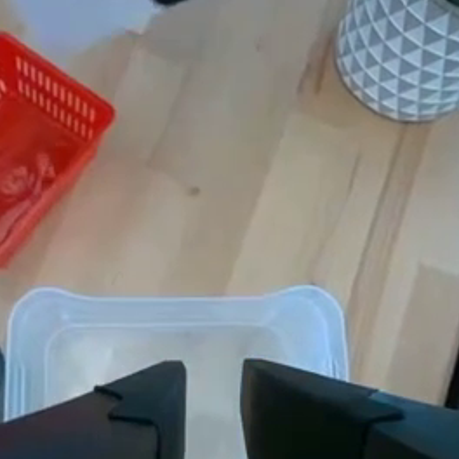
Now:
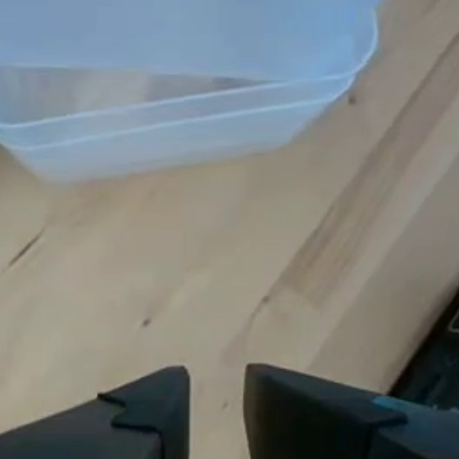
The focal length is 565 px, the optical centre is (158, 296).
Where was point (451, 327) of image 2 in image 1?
hidden
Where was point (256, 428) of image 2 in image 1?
on the gripper
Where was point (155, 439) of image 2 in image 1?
on the gripper
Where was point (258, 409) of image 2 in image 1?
on the gripper
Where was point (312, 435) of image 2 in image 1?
on the gripper
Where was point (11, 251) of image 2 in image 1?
out of view
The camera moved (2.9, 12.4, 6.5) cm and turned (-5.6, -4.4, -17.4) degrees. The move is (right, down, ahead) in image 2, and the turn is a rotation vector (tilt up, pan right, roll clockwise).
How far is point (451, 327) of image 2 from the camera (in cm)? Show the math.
Same point in image 1: hidden, so can't triangulate
Depth by eye ≈ 34.5 cm
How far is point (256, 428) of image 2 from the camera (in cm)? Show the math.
Same point in image 1: it moves with the camera, so can't triangulate
Depth by eye ≈ 9.6 cm
